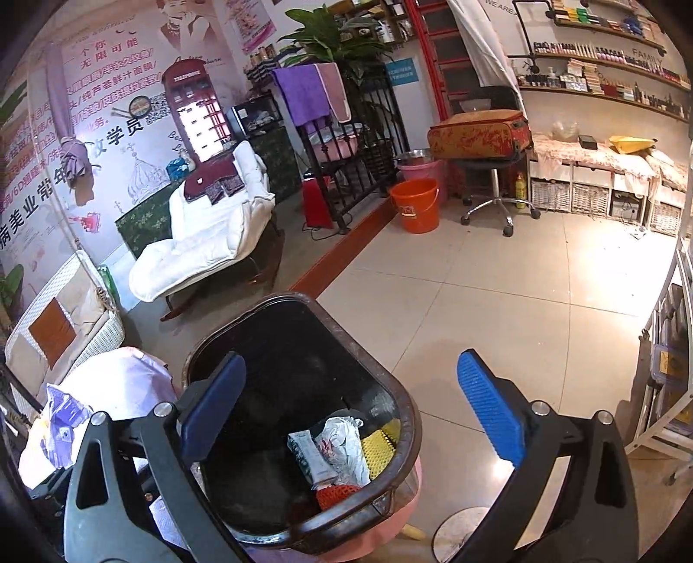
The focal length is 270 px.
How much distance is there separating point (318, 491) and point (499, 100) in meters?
1.750

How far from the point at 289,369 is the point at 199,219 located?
1499mm

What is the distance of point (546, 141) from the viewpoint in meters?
1.127

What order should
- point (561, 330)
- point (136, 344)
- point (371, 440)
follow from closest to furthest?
point (371, 440) → point (561, 330) → point (136, 344)

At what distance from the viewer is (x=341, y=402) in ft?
1.575

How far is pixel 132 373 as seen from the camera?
0.861ft

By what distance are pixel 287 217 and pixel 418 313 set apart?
4.626 feet

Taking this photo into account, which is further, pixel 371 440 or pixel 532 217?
pixel 532 217

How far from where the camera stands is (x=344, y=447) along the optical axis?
1.308 feet

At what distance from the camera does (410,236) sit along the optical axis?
4.973 feet

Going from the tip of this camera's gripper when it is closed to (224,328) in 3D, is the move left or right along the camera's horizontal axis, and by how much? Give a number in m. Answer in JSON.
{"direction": "left", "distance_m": 0.179}

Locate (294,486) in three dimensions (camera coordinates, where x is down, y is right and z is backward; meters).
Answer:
(0.354, -0.099, -0.348)

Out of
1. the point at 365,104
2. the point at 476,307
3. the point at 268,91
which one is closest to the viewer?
the point at 476,307

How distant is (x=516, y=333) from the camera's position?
0.800 metres

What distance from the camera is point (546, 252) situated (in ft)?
3.410

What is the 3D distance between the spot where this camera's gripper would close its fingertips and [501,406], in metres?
0.076

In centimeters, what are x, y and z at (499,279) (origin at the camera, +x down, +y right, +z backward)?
(-0.2, 63.7, -102.5)

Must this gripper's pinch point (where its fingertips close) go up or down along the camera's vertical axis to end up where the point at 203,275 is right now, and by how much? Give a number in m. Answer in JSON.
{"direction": "up", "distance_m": 0.058}

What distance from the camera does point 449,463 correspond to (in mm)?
556

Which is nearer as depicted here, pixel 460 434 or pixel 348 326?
pixel 460 434

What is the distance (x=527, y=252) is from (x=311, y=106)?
1.279m

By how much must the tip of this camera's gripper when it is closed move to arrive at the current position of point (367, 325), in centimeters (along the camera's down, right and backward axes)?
(14.8, 6.5, -94.4)

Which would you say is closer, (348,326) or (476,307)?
(476,307)

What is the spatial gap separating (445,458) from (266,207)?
54.73 inches

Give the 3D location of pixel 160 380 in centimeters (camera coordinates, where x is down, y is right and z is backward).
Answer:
(14.9, -28.3, -29.7)

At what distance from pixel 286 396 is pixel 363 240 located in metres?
1.234

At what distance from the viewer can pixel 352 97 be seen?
4.540 ft
